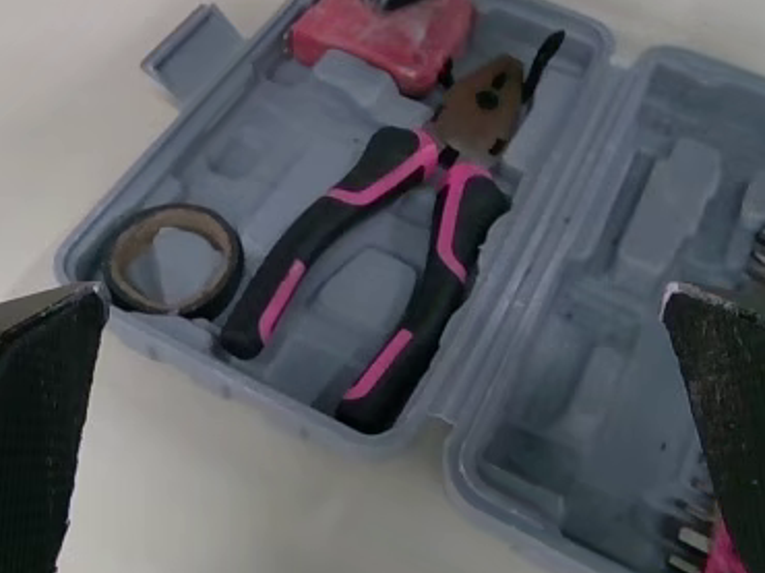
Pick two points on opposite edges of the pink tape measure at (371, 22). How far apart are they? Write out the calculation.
Physical size ≈ 6.0 cm
Endpoints: (313, 4), (462, 50)
Size in pixels = √((462 - 313)² + (50 - 4)²) = 156 px
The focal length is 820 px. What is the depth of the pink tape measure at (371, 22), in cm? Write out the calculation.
Distance = focal length × physical size / size in pixels = 820 × 6.0 / 156 = 31.5 cm
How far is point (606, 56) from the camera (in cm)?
30.3
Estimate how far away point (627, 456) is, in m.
0.229
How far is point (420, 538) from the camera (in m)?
0.218
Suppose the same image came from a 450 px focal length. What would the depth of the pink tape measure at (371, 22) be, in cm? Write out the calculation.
Distance = focal length × physical size / size in pixels = 450 × 6.0 / 156 = 17.3 cm
